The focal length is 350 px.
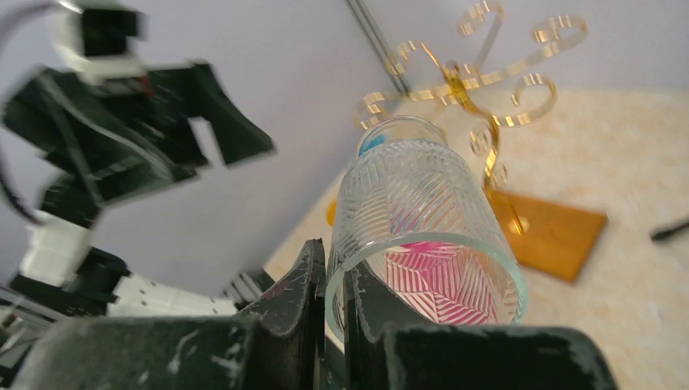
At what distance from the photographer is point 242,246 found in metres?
0.944

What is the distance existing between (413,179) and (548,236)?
1.681 feet

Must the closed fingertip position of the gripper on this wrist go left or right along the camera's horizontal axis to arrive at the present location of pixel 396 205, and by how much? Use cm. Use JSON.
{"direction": "right", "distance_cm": 2.1}

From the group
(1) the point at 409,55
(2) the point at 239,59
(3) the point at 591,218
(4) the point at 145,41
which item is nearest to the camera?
(3) the point at 591,218

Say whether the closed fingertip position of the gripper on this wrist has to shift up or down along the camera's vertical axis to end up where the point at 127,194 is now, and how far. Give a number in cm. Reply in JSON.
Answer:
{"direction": "up", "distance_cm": 2.2}

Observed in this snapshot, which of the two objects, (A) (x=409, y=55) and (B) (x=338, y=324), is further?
(A) (x=409, y=55)

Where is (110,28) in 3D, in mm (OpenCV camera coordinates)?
(-188, -136, 279)

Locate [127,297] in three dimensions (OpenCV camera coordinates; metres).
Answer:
(-0.343, 0.158, 0.549)

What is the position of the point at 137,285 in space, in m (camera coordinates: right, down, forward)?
(-0.338, 0.144, 0.568)

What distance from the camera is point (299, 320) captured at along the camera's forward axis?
6.7cm

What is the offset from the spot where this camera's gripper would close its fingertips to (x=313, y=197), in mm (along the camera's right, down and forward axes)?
(-89, -21, 886)

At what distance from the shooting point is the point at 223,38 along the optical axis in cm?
78.1

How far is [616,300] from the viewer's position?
0.461 metres

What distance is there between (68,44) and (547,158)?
0.711m

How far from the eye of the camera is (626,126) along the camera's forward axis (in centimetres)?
60.7

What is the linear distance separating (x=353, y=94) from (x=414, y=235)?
3.178 feet

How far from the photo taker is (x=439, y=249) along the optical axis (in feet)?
0.502

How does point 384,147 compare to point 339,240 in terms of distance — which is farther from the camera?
point 384,147

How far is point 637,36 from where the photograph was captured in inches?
22.84

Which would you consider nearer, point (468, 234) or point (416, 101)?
point (468, 234)

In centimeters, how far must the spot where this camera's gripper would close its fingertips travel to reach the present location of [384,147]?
4.7

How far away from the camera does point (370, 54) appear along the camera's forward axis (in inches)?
40.23

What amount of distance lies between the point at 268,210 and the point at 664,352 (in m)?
0.816

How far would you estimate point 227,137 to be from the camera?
310 mm

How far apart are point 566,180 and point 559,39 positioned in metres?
0.284

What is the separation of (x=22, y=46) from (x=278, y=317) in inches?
31.70

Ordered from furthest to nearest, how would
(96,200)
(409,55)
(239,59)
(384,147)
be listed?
(409,55)
(239,59)
(96,200)
(384,147)
